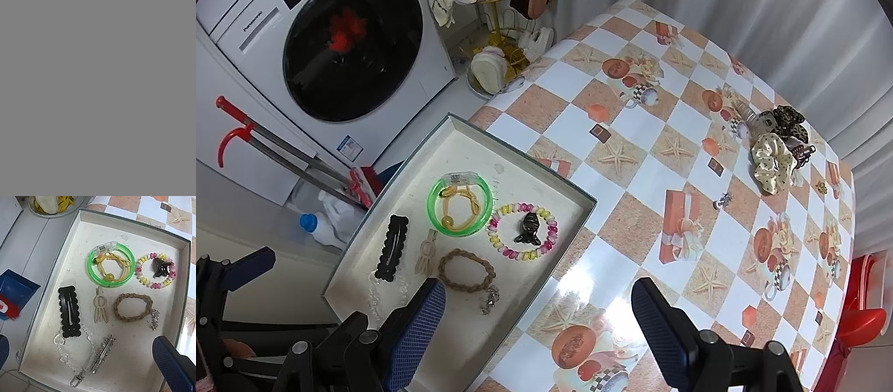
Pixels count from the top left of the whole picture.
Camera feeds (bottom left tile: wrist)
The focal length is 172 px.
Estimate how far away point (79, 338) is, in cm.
25.5
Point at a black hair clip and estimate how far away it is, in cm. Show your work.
Position in the image: (69, 311)
Edges: (67, 286), (72, 337)
Size in pixels = sqrt((72 - 67)^2 + (337 - 286)^2) = 51 px
Actual size: about 8.0 cm
Depth = focal length * actual size / size in pixels = 172 * 8.0 / 51 = 27.0 cm
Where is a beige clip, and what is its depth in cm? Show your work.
Position in the image: (100, 309)
Edges: (99, 286), (101, 321)
Size in pixels = sqrt((101 - 99)^2 + (321 - 286)^2) = 35 px
Actual size: about 5.4 cm
Depth = focal length * actual size / size in pixels = 172 * 5.4 / 35 = 26.5 cm
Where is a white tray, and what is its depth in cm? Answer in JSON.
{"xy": [187, 269], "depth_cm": 24.2}
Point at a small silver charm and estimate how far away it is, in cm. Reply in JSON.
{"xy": [154, 319], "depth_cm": 24.9}
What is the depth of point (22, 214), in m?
1.04
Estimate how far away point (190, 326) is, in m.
0.25
